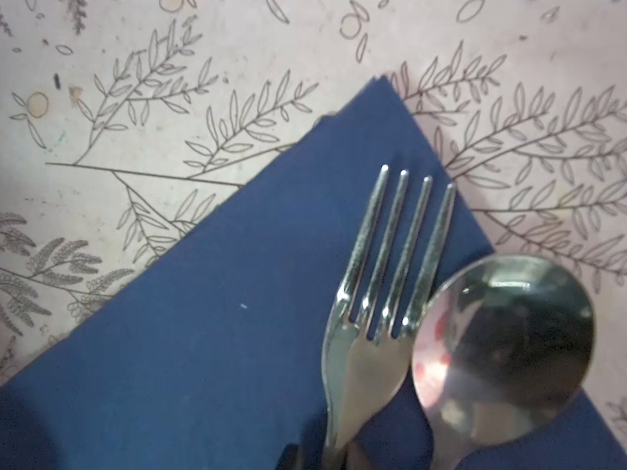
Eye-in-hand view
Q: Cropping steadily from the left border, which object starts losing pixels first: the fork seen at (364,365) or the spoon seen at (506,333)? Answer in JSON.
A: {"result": "the fork"}
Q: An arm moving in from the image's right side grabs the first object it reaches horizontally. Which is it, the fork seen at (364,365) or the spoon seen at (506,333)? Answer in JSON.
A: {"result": "the spoon"}
